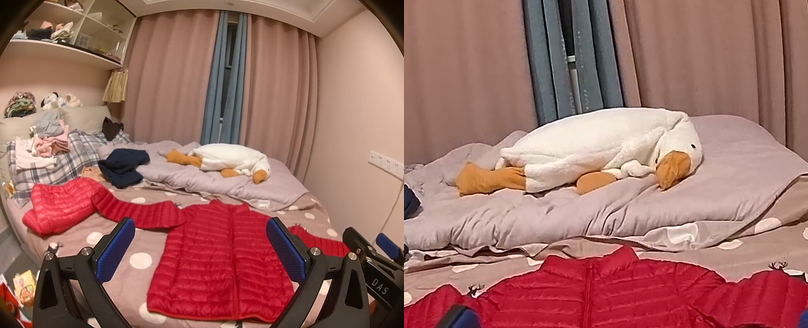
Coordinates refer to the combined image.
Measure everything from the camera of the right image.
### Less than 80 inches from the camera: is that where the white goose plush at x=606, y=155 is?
yes

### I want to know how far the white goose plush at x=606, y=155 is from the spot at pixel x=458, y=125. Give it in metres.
0.994

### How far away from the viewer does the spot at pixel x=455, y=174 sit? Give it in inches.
52.7

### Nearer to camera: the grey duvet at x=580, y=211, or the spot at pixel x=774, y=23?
grey duvet at x=580, y=211

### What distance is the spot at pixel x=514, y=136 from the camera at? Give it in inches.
54.8

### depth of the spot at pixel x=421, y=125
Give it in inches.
67.3

